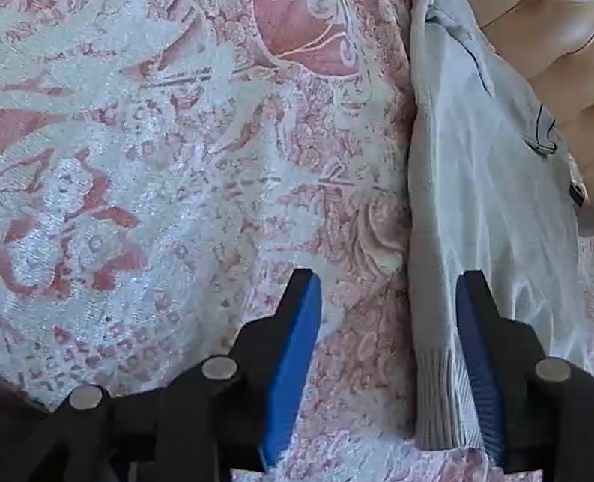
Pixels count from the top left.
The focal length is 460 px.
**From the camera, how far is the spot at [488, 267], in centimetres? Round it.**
Looks like 29 cm.

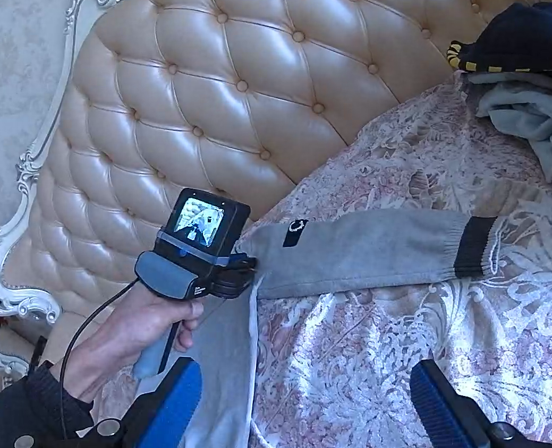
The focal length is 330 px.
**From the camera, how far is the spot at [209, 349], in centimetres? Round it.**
Looks like 45 cm.

